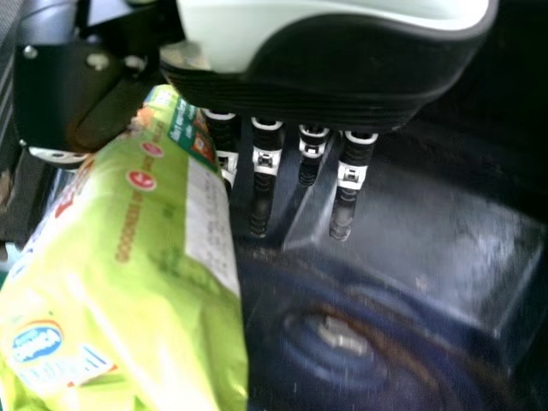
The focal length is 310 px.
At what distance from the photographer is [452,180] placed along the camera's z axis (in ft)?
0.95

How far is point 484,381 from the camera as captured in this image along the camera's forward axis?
18.8 centimetres

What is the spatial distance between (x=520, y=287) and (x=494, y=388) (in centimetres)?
10.3

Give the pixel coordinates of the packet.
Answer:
(129, 265)

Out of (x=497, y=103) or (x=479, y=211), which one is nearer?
(x=497, y=103)

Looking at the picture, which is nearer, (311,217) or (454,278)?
(454,278)

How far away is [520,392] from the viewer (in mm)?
168

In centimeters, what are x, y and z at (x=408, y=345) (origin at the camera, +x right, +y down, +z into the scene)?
(10.6, 13.8, 23.6)

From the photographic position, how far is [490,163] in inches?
9.77

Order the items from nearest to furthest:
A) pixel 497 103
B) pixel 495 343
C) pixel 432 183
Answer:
pixel 497 103 < pixel 495 343 < pixel 432 183

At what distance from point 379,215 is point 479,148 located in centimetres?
13.1

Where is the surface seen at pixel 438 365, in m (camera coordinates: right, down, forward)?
(0.123, 0.145, 0.208)

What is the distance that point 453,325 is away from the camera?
0.26 metres

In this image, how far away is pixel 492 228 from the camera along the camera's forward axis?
26.4 cm

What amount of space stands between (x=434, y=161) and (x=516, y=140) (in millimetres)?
96

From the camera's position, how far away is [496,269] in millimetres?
254

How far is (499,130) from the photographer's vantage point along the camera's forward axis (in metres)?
0.21

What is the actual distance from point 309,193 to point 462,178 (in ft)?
0.55
